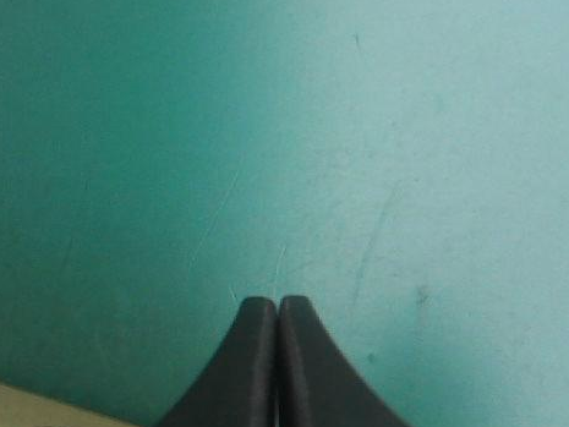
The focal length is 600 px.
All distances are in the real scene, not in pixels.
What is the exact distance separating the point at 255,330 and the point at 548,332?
22.0 cm

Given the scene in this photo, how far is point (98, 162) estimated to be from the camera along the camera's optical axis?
0.343 m

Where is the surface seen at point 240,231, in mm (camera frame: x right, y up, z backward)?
(-23, -10, -317)

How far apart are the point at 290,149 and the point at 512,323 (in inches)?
5.35

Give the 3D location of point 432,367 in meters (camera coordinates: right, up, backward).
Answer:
(0.068, -0.071, -0.287)

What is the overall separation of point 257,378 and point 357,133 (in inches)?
9.44

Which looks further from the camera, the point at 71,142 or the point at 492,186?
the point at 71,142

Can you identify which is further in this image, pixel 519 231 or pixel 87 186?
pixel 87 186

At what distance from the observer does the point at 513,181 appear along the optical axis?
29.7cm

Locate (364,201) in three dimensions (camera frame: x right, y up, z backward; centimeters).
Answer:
(4.0, 0.6, -30.8)

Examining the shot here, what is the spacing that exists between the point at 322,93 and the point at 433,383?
6.11 inches

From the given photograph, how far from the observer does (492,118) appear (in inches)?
12.03

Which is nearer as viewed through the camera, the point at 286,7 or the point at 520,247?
the point at 520,247

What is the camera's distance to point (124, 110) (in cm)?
34.7

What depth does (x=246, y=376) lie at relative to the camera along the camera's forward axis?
8.9 centimetres

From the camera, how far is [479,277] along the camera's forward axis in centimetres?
29.1

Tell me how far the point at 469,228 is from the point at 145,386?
0.180 m

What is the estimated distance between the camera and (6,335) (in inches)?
13.14

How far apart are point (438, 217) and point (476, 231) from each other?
0.019m

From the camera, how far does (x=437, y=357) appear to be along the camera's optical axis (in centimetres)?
28.7

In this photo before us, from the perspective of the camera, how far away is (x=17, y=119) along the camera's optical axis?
362 mm
